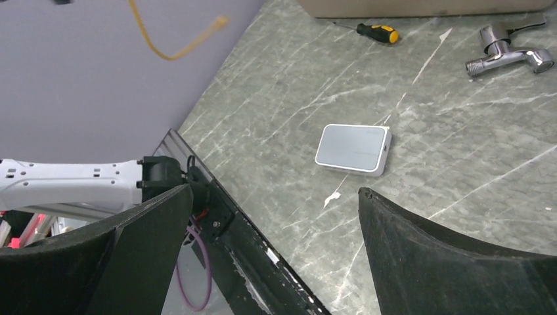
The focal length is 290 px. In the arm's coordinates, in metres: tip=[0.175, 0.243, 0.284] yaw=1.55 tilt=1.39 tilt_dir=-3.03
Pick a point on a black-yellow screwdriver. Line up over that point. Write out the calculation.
Black-yellow screwdriver: at (381, 33)
Spot straight below the gripper: (410, 256)
Error right in the image ≈ 0.030 m (measured parallel to the ground, though from here the point appears left of the landing spot)
Error up in the image ≈ 0.341 m
Image right, in the arm's axes = (cos(yaw), sin(yaw)) = (cos(1.55), sin(1.55)) = (0.021, 1.000)
Image up, in the arm's axes = (-sin(yaw), cos(yaw)) = (-1.000, 0.021)
Move = error right * image right + error up * image up = 0.030 * (0.021, 1.000) + 0.341 * (-1.000, 0.021) = (-0.340, 0.037) m
Target = tip + move = (0.175, 0.243) + (-0.340, 0.037) = (-0.165, 0.280) m
Distance to move = sqrt((-0.340)^2 + 0.037^2) = 0.342 m
Lined up before the move (within 0.02 m)? 0.342 >= 0.02, so no
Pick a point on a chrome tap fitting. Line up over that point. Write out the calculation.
Chrome tap fitting: at (504, 55)
Spot straight below the gripper: (410, 256)
Error right in the image ≈ 0.159 m
Error up in the image ≈ 0.216 m
Image right, in the arm's axes = (cos(yaw), sin(yaw)) = (cos(1.55), sin(1.55)) = (0.021, 1.000)
Image up, in the arm's axes = (-sin(yaw), cos(yaw)) = (-1.000, 0.021)
Move = error right * image right + error up * image up = 0.159 * (0.021, 1.000) + 0.216 * (-1.000, 0.021) = (-0.213, 0.164) m
Target = tip + move = (0.175, 0.243) + (-0.213, 0.164) = (-0.038, 0.407) m
Distance to move = sqrt((-0.213)^2 + 0.164^2) = 0.269 m
Lined up before the move (within 0.02 m)? 0.269 >= 0.02, so no
